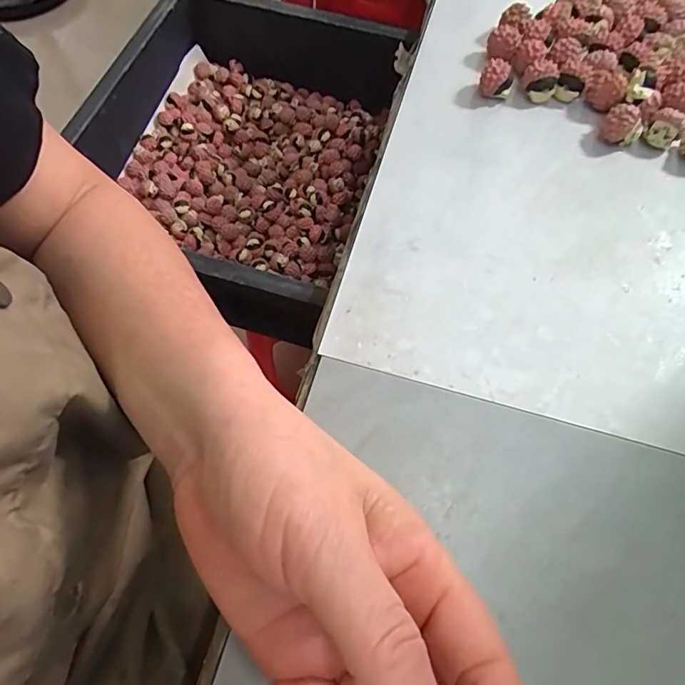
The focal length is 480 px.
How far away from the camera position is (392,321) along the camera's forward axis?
9.23 inches

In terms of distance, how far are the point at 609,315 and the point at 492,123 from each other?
0.445 feet

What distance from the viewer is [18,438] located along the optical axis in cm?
17.2

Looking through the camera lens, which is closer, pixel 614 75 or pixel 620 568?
pixel 620 568

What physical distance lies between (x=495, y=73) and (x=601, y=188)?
0.093 m

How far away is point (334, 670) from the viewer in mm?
156

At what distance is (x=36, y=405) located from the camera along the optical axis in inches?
6.86

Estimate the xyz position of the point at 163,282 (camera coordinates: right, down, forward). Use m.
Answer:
(-0.085, -0.028, 0.231)

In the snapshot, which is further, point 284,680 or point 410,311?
point 410,311

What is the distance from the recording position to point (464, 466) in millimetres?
206

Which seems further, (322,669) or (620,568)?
(620,568)

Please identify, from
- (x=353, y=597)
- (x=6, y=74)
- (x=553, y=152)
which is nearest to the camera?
(x=353, y=597)

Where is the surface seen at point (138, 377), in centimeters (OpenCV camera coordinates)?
(-8.6, 1.5, 20.4)

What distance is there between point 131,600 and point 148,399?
0.138 metres

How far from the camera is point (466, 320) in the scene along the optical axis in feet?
0.768

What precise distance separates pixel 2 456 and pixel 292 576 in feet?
0.378

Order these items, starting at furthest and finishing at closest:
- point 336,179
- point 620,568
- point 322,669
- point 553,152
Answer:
1. point 336,179
2. point 553,152
3. point 620,568
4. point 322,669

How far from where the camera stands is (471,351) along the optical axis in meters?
0.228

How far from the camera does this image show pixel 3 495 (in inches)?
7.19

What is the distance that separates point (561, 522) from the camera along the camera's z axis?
197 millimetres

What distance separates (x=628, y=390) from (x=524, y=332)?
0.173ft

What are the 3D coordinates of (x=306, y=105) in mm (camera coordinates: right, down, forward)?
(-50, -329, 673)

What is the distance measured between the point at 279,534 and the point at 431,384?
111 mm
